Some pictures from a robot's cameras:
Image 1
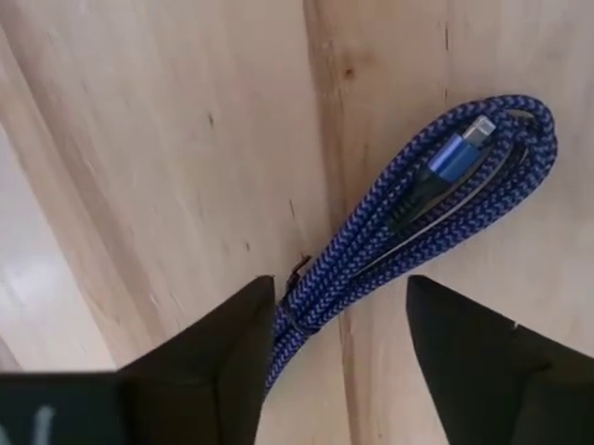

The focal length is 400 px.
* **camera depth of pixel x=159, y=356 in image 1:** 6.5 centimeters
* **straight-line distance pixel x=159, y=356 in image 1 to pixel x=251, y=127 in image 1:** 6.8 centimeters
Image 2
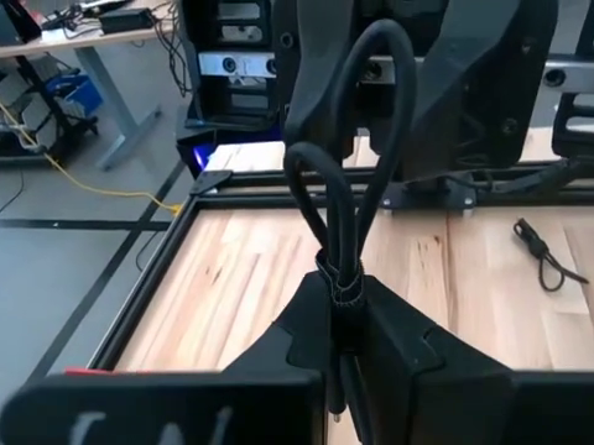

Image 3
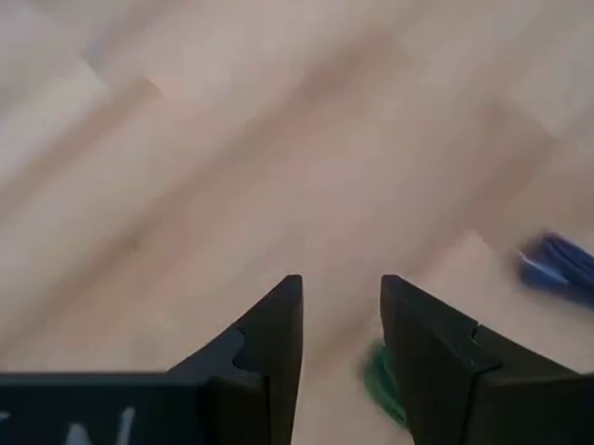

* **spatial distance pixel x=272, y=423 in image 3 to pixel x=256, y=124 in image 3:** 22.1 centimeters
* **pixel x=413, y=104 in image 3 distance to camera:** 25.5 centimeters
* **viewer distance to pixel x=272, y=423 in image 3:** 6.6 centimeters
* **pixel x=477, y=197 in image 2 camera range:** 53.3 centimeters
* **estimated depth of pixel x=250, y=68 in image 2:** 16.0 centimeters
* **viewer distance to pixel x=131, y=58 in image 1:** 10.6 centimeters
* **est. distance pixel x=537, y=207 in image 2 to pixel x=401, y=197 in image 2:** 17.8 centimeters
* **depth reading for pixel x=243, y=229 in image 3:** 24.4 centimeters
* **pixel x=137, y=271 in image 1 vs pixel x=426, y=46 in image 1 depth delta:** 4.2 centimeters
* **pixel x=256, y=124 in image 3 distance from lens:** 26.3 centimeters
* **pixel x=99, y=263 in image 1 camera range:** 14.0 centimeters
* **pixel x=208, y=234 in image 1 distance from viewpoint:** 13.0 centimeters
